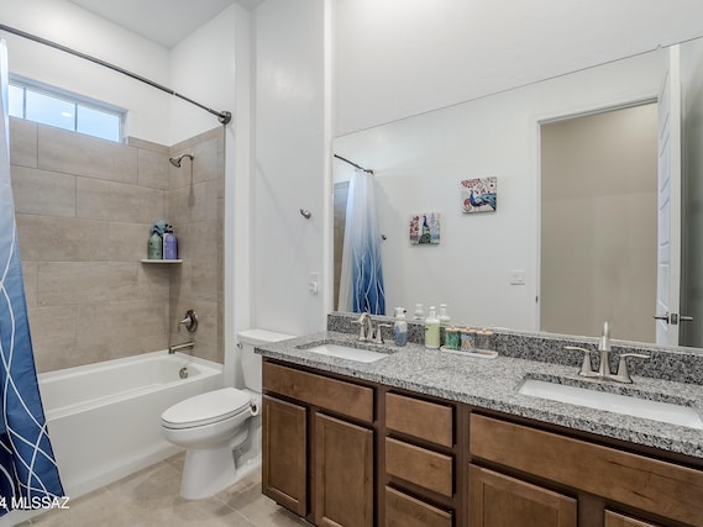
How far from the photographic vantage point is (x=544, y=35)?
1467 millimetres

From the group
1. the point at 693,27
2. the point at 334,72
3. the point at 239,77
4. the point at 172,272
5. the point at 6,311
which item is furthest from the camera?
the point at 172,272

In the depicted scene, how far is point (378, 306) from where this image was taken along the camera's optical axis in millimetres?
1944

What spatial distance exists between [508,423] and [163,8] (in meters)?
3.18

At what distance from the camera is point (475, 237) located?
1.63m

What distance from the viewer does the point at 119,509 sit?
1822mm

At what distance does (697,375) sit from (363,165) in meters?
1.65

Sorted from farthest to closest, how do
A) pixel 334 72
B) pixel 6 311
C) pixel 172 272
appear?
pixel 172 272
pixel 334 72
pixel 6 311

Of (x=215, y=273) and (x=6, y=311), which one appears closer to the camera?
(x=6, y=311)

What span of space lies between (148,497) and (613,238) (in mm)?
2546

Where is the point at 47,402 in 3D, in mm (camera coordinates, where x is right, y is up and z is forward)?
(-1926, -886, 2288)

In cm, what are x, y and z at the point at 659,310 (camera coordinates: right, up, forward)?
(110, -17, 125)

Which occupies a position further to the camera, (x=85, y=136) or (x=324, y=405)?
(x=85, y=136)

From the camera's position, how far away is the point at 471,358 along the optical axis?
4.84 feet

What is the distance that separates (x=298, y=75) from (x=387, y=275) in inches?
54.8

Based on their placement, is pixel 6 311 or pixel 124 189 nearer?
pixel 6 311

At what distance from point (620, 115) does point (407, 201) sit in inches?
36.4

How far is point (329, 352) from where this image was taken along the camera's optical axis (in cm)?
186

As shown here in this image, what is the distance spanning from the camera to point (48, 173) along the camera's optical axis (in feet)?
7.82

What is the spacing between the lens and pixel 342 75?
6.87ft

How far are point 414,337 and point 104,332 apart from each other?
2.29 m

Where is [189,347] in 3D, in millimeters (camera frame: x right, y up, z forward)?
(-1266, -658, 2806)

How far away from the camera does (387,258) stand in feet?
6.29
